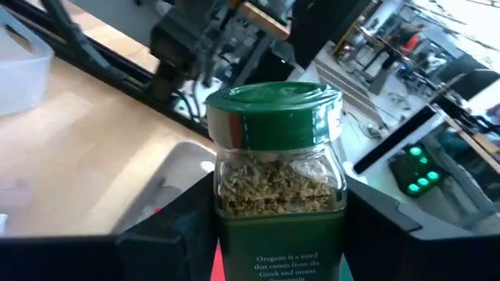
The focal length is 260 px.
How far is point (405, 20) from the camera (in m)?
4.138
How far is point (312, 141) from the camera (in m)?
0.073
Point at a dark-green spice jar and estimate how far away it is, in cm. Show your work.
Pixel: (278, 159)
Endpoints: (213, 187), (344, 178)
Apparent size = √((344 - 213)² + (187 - 178)²) = 131 px
Physical size ≈ 4.2 cm
Distance from the camera = focal length × physical size / apparent size = 260 × 4.2 / 131 = 8.3 cm
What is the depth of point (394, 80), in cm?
436.0
